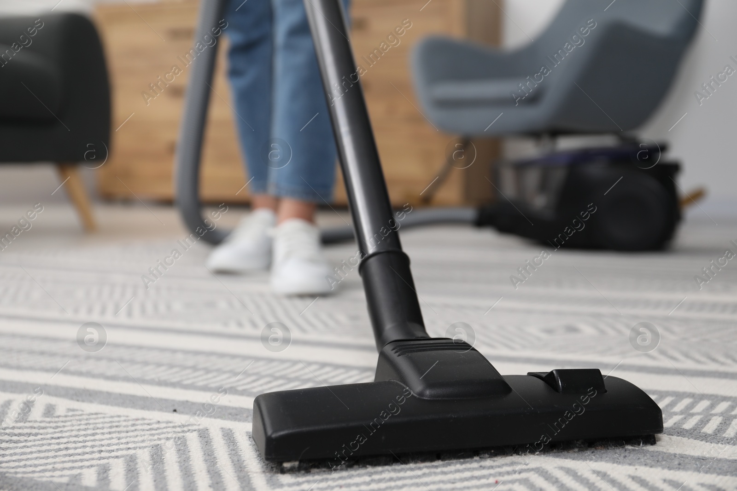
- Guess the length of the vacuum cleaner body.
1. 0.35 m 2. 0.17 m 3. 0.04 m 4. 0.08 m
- 1
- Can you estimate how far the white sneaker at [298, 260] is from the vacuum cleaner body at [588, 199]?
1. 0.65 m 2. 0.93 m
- 1
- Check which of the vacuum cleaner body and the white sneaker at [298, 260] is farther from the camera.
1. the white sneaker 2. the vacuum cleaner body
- 2
